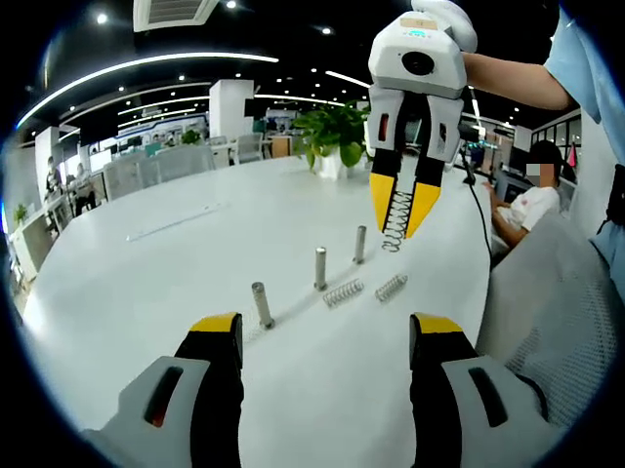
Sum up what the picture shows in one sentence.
A hand-held gripper with yellow-tipped jaws holds a metal spring above a white table, where three upright metal pins and two loose springs can be seen, with an office in the background.
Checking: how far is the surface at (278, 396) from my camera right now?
12.6 cm.
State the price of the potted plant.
Can't tell from the photo.
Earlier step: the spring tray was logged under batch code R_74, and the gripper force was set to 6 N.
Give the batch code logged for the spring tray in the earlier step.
R_74
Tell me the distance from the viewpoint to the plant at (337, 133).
Maybe 62.0 cm.
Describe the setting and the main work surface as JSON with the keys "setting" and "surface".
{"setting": "open-plan office", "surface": "white tabletop"}
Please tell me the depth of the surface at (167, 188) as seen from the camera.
About 68.1 cm.
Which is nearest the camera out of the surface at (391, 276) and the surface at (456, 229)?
The surface at (391, 276) is the nearer one.
